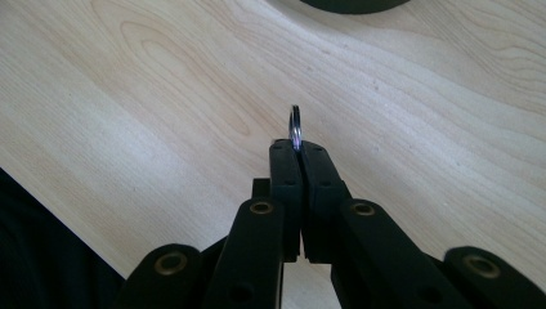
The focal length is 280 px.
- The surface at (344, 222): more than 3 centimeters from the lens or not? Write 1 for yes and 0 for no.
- 1
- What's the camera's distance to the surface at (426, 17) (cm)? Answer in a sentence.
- The surface at (426, 17) appears at a camera distance of 19.0 centimeters.
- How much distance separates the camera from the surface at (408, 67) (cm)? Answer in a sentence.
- From the lens, the surface at (408, 67) is about 18.9 centimeters away.
